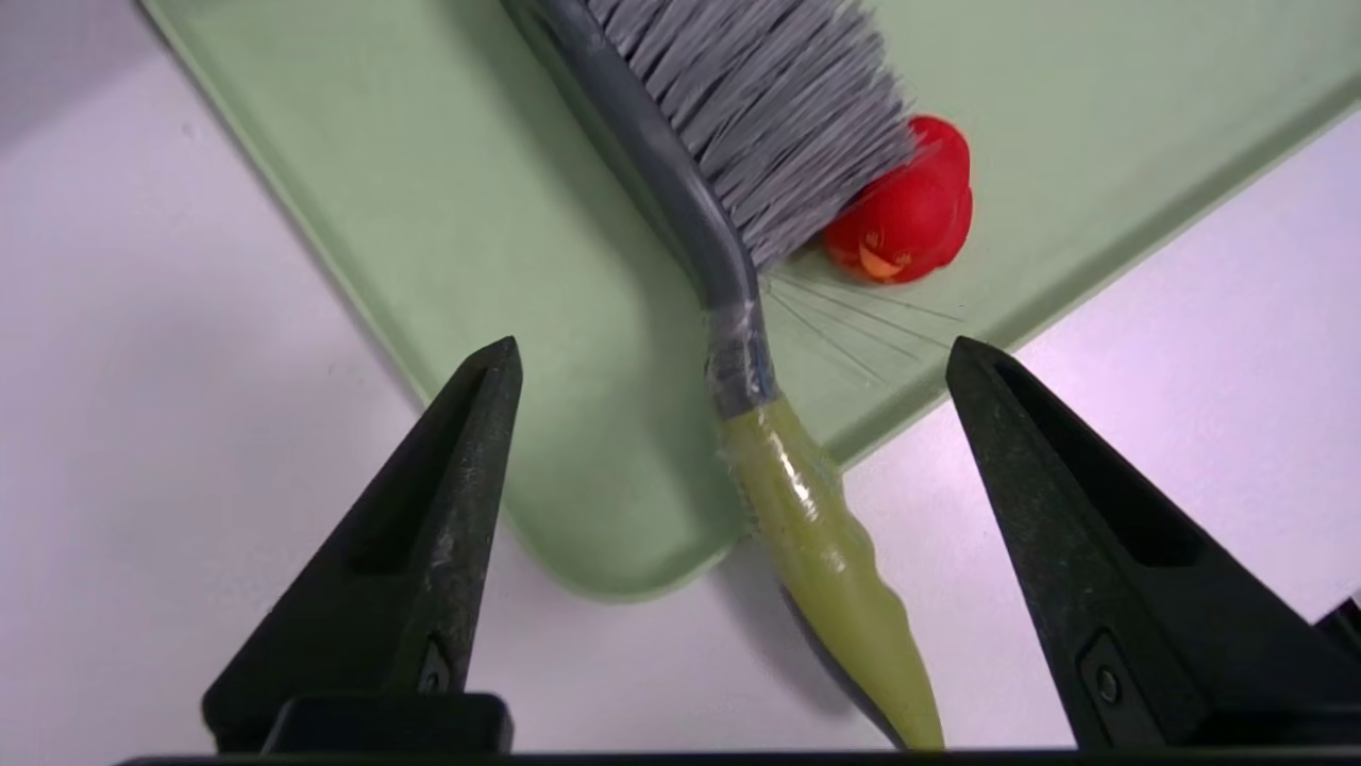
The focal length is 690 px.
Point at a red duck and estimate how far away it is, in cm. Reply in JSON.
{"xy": [904, 213], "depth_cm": 19.0}
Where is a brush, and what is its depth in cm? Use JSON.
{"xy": [744, 137], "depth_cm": 19.1}
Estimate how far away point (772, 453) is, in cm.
18.9
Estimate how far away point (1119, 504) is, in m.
0.085
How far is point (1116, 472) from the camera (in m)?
0.087
